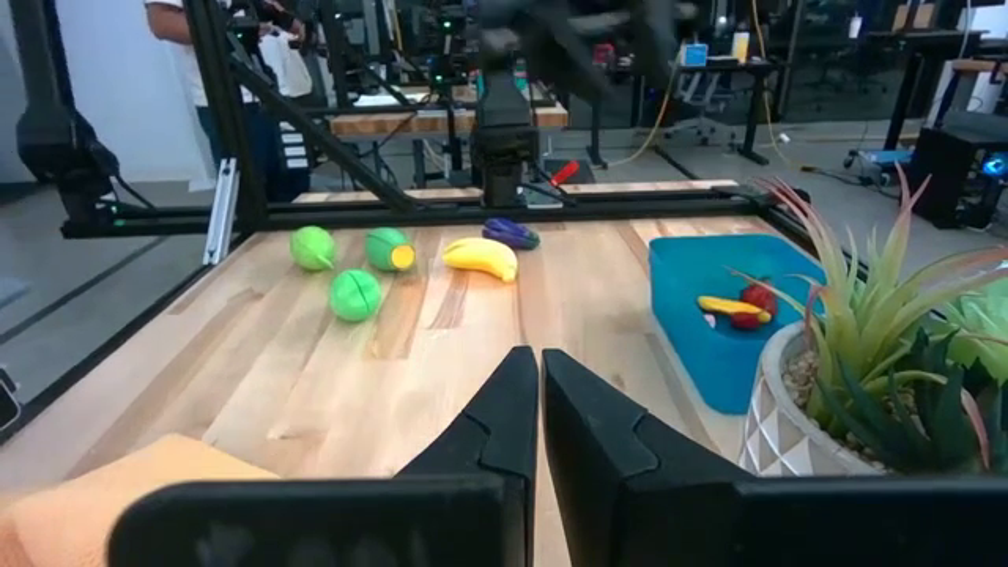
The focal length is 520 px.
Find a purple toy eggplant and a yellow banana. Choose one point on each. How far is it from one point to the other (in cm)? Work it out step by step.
Purple toy eggplant: at (501, 230), depth ≈ 65.9 cm
Yellow banana: at (481, 254), depth ≈ 59.0 cm
Offset in the image plane ≈ 4.1 cm
Depth offset = 65.9 - 59.0 = 6.9 cm
Straight-line distance = √(offset in the image plane² + depth offset²) = √(4.1² + 6.9²) = 8.0 cm
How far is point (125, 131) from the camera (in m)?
3.457
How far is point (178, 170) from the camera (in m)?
3.577
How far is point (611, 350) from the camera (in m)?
0.446
